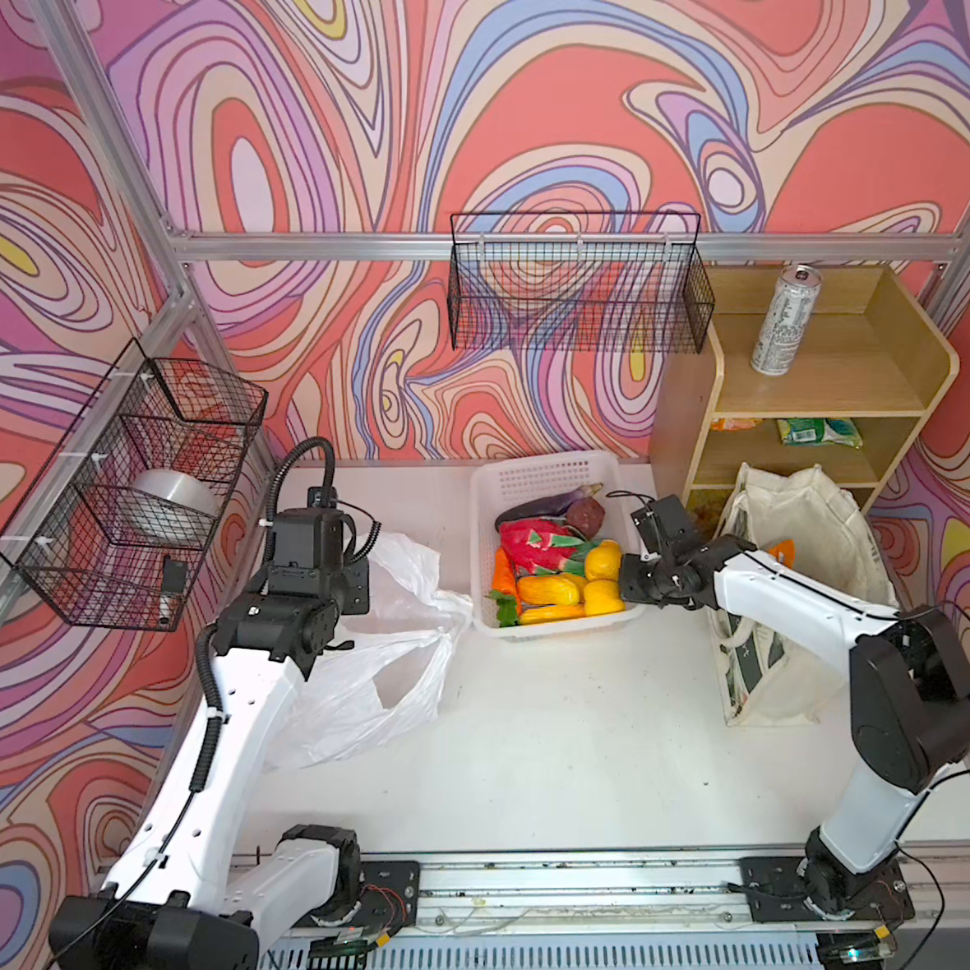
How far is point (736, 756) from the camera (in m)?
0.877
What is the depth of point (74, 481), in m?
0.686
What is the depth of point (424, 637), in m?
0.765
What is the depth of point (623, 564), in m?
0.846
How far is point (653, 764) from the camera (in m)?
0.851
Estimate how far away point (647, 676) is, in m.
0.943
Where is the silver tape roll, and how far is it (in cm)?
(182, 487), 74.9 cm
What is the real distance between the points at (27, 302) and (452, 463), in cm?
73.5
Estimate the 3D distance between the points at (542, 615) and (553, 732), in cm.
17.6
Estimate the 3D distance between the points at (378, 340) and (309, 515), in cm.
59.5
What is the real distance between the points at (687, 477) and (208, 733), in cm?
74.3
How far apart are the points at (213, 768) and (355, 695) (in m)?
0.267
